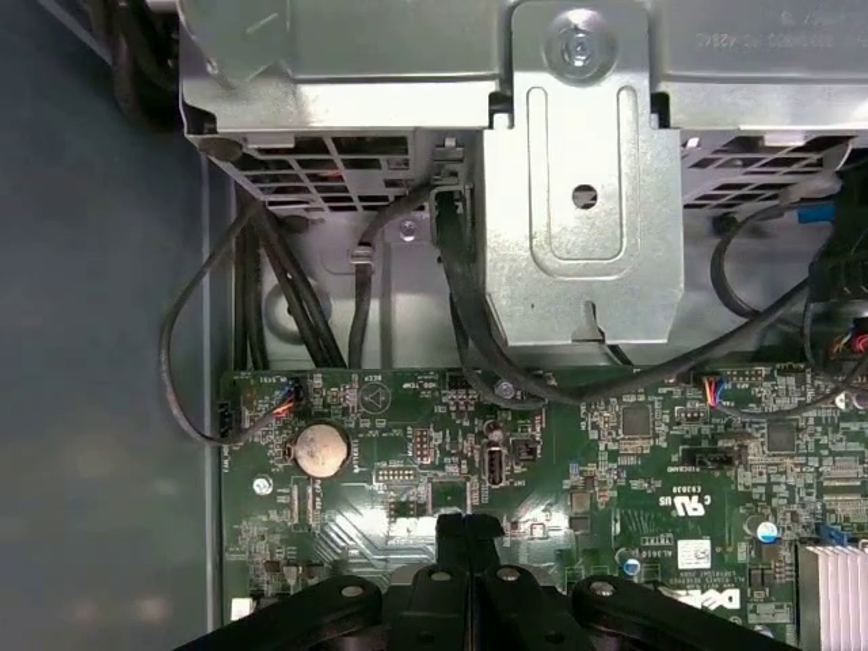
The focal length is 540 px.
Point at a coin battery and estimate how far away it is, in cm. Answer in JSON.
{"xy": [322, 445], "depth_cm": 20.2}
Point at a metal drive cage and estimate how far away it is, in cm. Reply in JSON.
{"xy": [585, 205], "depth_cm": 13.0}
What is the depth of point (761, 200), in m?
0.203
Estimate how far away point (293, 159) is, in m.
0.152
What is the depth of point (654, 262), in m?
0.129
